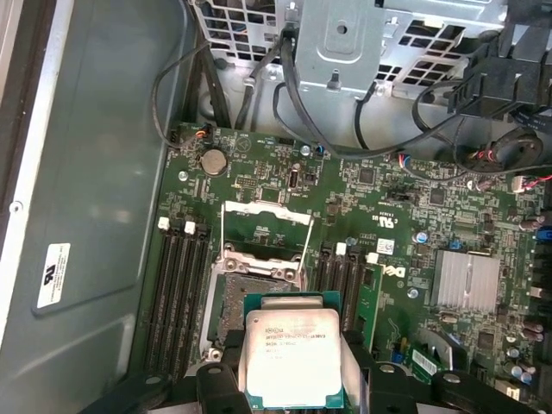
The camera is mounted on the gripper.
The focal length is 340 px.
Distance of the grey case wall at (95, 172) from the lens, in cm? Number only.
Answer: 19
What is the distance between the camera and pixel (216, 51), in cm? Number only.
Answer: 28
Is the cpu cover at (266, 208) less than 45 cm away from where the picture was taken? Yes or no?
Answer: yes
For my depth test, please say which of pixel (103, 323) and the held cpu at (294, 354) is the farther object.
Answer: pixel (103, 323)
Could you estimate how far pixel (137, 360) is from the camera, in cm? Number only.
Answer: 27
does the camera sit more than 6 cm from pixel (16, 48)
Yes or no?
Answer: yes
